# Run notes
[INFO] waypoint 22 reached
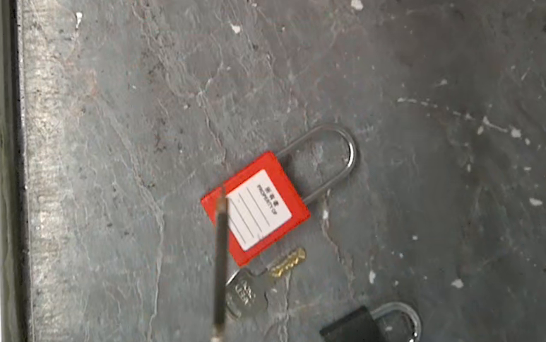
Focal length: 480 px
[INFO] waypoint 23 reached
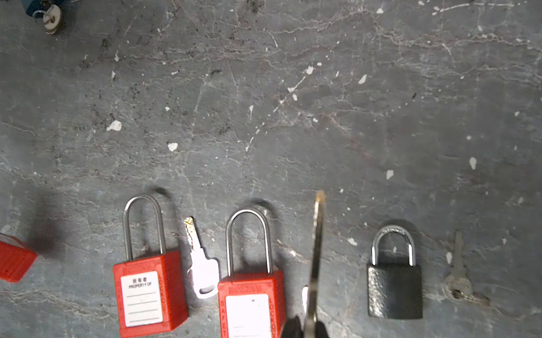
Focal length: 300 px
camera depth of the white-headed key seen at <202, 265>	21.9 cm
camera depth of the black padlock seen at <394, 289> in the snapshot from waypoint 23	17.3 cm
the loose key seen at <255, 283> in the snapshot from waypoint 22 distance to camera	27.1 cm
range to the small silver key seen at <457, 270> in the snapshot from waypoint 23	17.2 cm
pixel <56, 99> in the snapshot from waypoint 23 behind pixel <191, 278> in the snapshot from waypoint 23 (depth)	4.4 cm
